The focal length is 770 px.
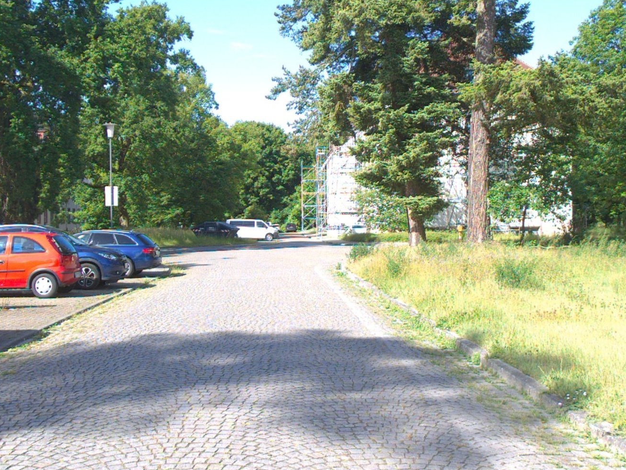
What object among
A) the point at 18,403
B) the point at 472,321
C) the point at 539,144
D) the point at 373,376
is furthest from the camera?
the point at 539,144

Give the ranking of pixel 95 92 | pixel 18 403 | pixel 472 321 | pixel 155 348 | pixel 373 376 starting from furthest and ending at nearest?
pixel 95 92 > pixel 472 321 > pixel 155 348 > pixel 373 376 > pixel 18 403

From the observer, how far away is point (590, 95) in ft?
91.4

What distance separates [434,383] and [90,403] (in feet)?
10.5

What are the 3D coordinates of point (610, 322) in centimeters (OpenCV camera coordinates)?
(388, 108, 1019)

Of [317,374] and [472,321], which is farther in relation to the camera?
[472,321]

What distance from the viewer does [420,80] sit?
102 ft

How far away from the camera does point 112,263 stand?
19.7 metres

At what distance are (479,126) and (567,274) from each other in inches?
611

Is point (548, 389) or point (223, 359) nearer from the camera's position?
point (548, 389)

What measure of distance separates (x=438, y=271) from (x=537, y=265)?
8.85 feet

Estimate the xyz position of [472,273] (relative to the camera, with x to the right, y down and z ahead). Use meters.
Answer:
(3.53, 0.82, 17.23)

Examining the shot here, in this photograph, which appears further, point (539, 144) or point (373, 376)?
point (539, 144)

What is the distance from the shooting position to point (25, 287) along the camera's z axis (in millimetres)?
17189

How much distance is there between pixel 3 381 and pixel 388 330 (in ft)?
19.1

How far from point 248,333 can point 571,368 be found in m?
4.80

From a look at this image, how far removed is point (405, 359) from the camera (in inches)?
351

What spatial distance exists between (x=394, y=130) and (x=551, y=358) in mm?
23329

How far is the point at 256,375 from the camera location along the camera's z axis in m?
7.81

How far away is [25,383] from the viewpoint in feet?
25.3

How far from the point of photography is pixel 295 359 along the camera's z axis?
877 centimetres

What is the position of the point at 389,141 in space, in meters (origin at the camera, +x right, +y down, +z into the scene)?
(3.06, -3.62, 31.14)

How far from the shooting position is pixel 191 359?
8.76 metres
